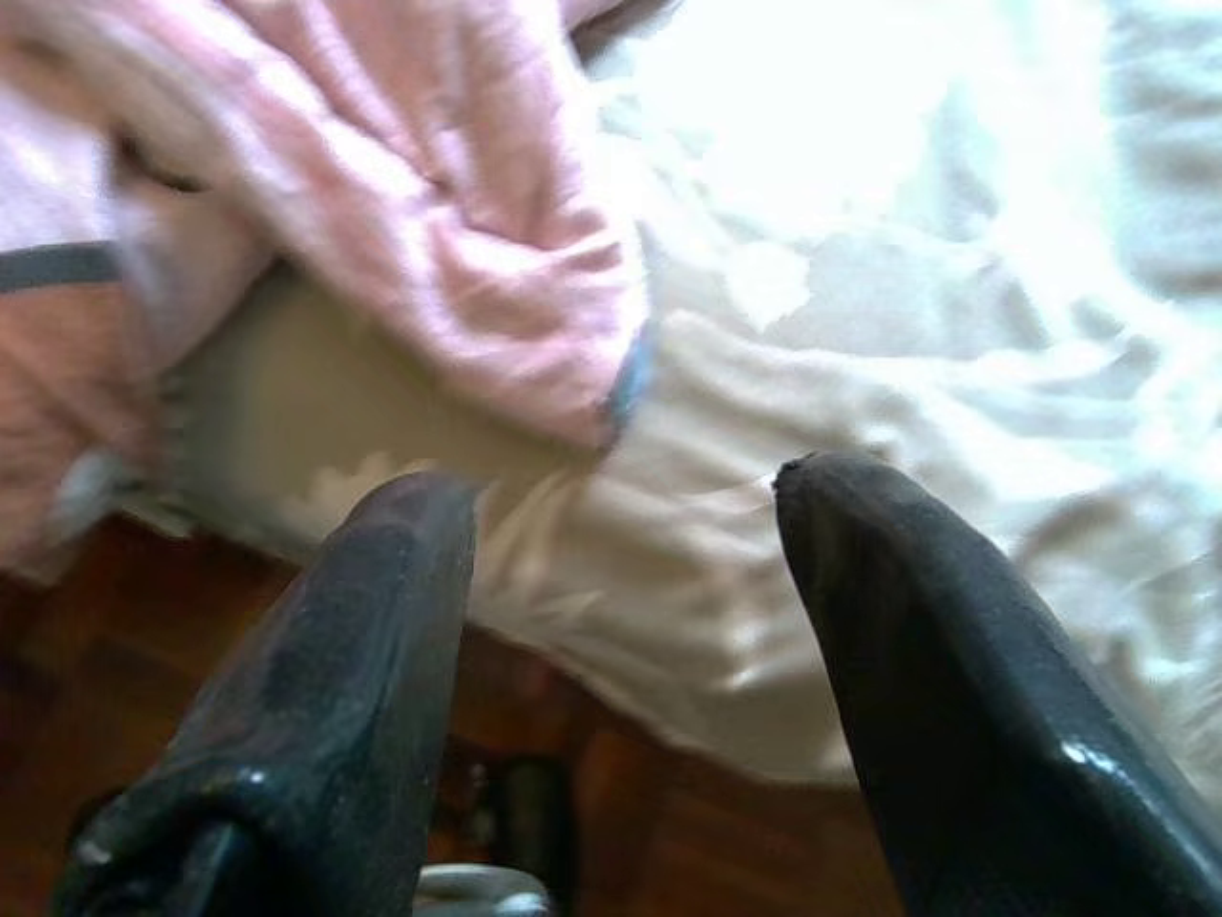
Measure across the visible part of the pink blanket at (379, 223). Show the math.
Physical size ≈ 15.1 cm
Endpoints: (96, 223), (629, 223)
Size in the image = 629 - 96 = 533 px
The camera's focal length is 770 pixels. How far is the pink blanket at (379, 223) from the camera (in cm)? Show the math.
Distance from the camera = focal length · physical size / size in the image = 770 · 15.1 / 533 = 21.8 cm
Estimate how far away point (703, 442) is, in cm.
27.6
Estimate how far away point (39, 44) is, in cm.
21.6
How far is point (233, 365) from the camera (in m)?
0.24
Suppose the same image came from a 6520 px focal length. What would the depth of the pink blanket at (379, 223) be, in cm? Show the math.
Distance from the camera = focal length · physical size / size in the image = 6520 · 15.1 / 533 = 184.7 cm
